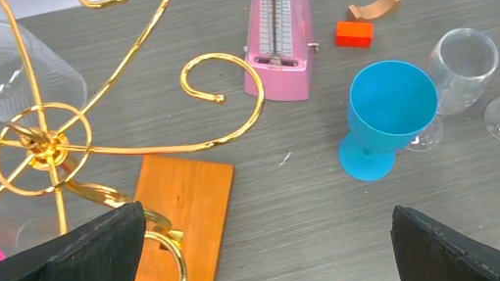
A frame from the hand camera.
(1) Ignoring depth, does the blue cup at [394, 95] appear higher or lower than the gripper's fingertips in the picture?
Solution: Higher
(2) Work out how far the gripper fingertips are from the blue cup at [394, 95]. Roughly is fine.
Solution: About 35 cm
